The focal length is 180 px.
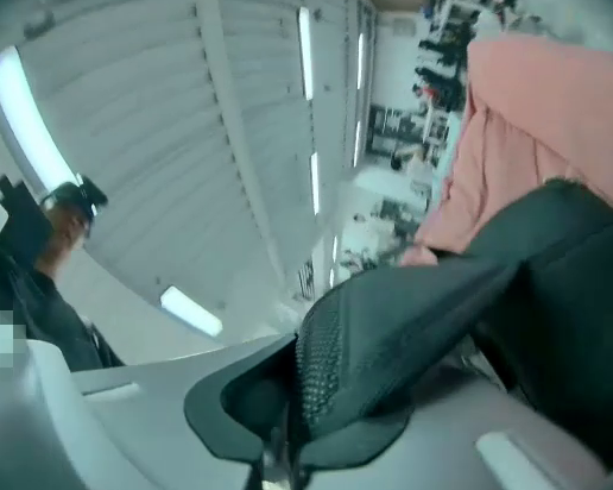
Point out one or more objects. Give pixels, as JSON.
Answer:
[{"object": "cushion", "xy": [561, 124]}]

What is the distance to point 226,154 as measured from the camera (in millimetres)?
1990

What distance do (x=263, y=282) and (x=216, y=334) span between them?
4.821 ft

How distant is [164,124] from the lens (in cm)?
121.7

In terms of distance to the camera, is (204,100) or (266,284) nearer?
(204,100)

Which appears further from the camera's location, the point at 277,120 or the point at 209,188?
the point at 277,120

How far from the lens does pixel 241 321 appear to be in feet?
11.929

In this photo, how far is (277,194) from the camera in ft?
10.562

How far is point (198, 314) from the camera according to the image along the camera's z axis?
195.8 cm

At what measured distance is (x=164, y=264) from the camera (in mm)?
1748

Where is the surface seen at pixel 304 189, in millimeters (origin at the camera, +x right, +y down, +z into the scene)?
(-38, -1273, 4028)

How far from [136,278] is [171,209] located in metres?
0.847

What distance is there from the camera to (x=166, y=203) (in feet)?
5.156

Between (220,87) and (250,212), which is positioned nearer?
(220,87)

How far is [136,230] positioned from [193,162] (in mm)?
925

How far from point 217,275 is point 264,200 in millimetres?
1450

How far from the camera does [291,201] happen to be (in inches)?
146.60

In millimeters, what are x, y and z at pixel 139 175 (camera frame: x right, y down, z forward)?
(-1521, -642, 1216)
